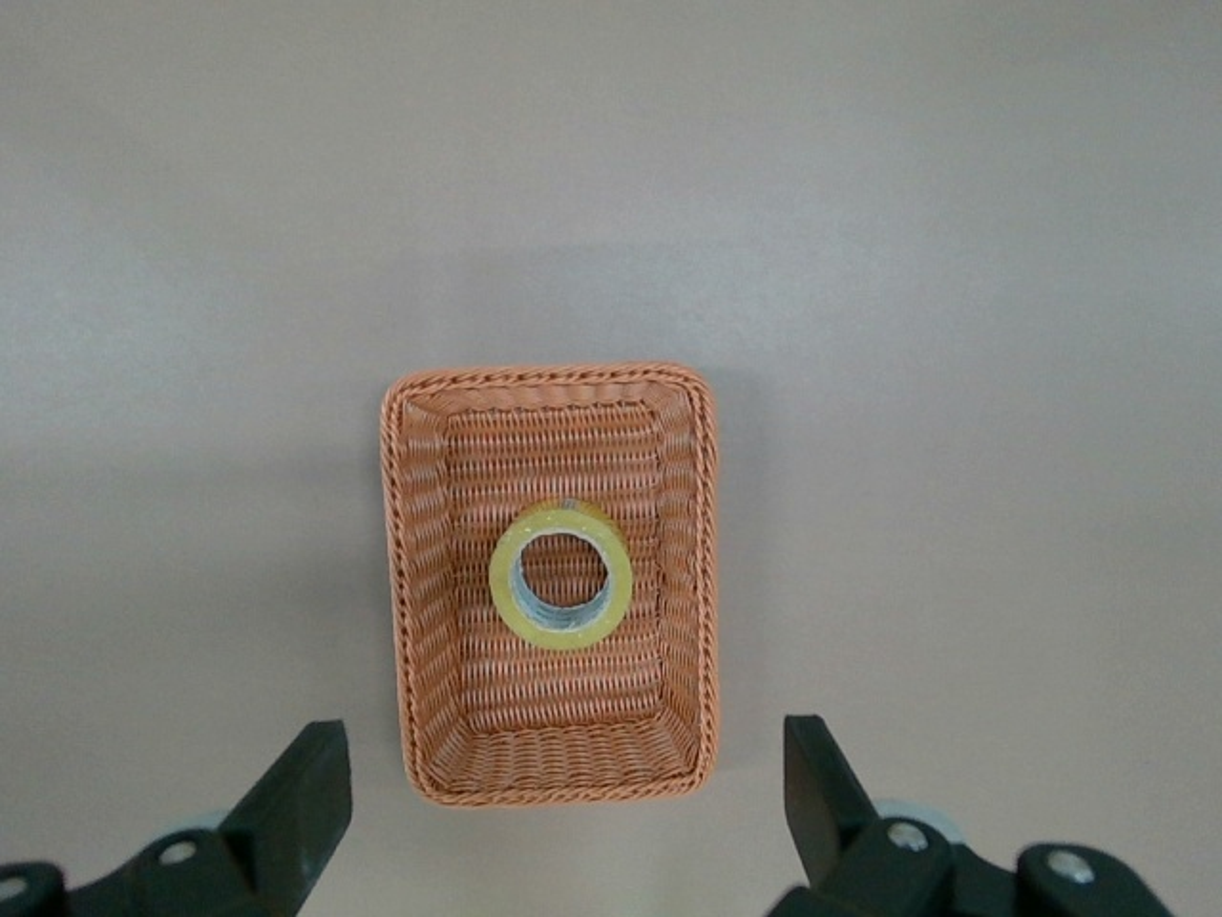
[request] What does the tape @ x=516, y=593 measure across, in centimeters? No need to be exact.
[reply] Around 11 centimeters, I'd say.
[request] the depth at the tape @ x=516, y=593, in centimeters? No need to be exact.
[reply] Estimated at 58 centimeters.
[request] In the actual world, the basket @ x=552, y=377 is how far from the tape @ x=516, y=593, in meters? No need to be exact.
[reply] About 0.17 meters, straight-line.
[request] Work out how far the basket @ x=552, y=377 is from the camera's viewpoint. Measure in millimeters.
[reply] I'd say 547 millimeters.
